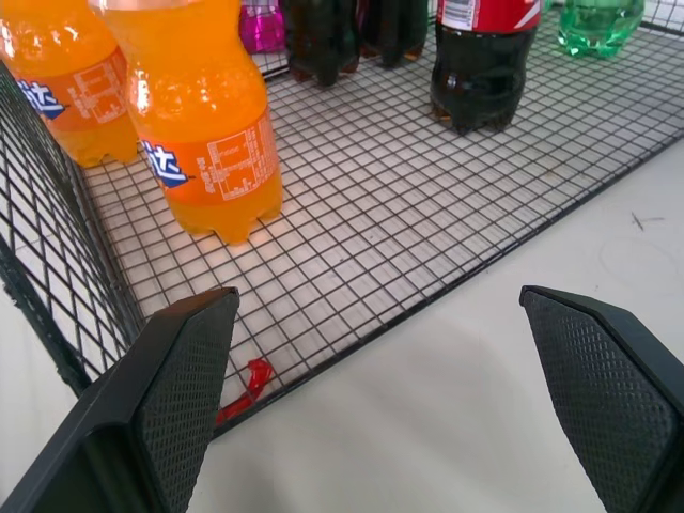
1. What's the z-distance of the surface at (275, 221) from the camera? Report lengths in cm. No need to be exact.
25 cm.
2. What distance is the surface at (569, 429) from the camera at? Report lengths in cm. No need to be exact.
8 cm.
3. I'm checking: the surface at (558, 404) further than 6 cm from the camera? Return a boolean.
True
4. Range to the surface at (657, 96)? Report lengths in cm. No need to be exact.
32 cm.
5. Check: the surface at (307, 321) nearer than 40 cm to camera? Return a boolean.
True
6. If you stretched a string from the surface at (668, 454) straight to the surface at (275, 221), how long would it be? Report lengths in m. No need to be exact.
0.21 m.
